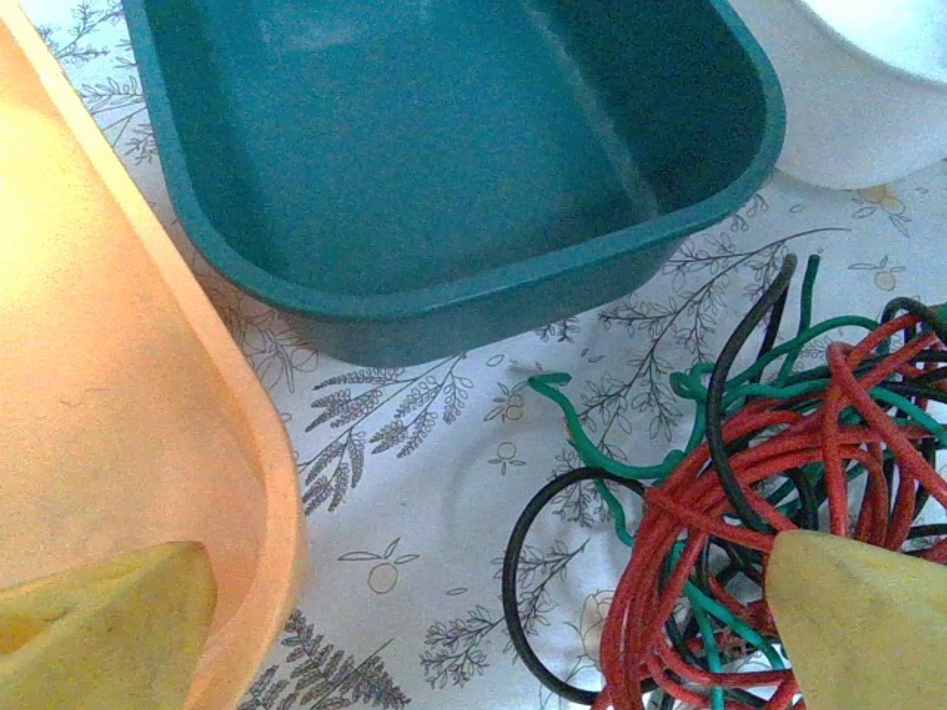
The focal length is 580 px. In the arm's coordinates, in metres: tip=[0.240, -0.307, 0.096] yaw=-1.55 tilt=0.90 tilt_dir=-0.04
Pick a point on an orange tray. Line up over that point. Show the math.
Orange tray: pixel (133, 444)
Where the gripper would land: (468, 593)
Gap right in the image ≈ -0.101 m
Gap up in the image ≈ 0.041 m
Image right, in the arm's axes = (cos(yaw), sin(yaw)) = (cos(-1.55), sin(-1.55)) = (0.021, -1.000)
Image up, in the arm's axes = (-sin(yaw), cos(yaw)) = (1.000, 0.021)
Move = gap right × image right + gap up × image up = -0.101 × (0.021, -1.000) + 0.041 × (1.000, 0.021) = (0.039, 0.102) m
Target = tip + move = (0.240, -0.307) + (0.039, 0.102) = (0.279, -0.205) m
Distance to move = √(0.039² + 0.102²) = 0.109 m
Already lined up (within 0.02 m)? 0.109 ≥ 0.02, so no
